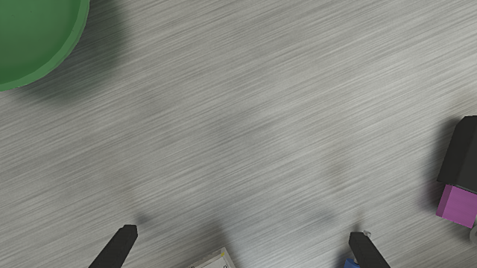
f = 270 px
[request] What's the fingertip-to-target distance if the target is point (97, 106)? Answer in a sentence.
[reply] The fingertips are 0.099 m from point (97, 106).
[request] Robot, how far up or down in your own frame do you need to shift to line up with the plug at (460, 175)? Tell me briefly.
[reply] Approximately 0.025 m up.
[request] Tell me how far into the scene the bowl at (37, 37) sits, measured from the camera. Tell me briefly.
[reply] Roughly 0.135 m from the viewpoint.
[request] The plug at (460, 175) sits on which side of the fingers, left or right? Tell me briefly.
[reply] Right, judging by the image.
[request] The gripper must shift which way to line up with the bowl, left or right? Tell me briefly.
[reply] Should be left.
